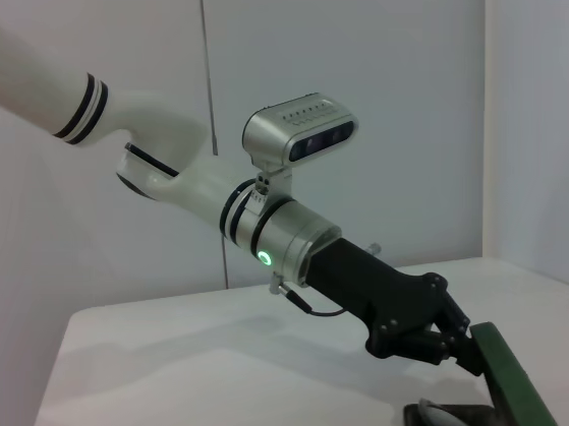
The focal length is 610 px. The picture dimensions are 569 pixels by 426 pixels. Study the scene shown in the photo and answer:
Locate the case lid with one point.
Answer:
[521,400]

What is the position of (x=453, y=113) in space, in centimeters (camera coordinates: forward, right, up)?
(88.7, 24.3, 14.3)

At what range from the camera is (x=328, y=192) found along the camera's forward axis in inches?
34.01

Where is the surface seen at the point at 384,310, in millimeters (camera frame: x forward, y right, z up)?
(437, 71, -70)

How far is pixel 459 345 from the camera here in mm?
434

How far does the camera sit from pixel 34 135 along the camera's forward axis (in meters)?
0.749

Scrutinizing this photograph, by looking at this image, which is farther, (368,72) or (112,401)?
(368,72)

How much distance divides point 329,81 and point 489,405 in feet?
1.598

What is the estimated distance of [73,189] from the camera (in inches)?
30.46

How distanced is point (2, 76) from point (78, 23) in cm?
32.3

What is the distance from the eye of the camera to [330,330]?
66.5cm

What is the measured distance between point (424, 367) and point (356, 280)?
0.163m

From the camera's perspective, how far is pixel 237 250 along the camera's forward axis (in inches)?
33.39

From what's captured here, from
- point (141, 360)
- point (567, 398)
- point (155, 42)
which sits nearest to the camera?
point (567, 398)

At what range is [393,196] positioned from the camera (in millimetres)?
892

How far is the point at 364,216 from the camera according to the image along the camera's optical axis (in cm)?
88.7

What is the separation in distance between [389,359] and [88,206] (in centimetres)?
42.5

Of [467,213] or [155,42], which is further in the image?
[467,213]
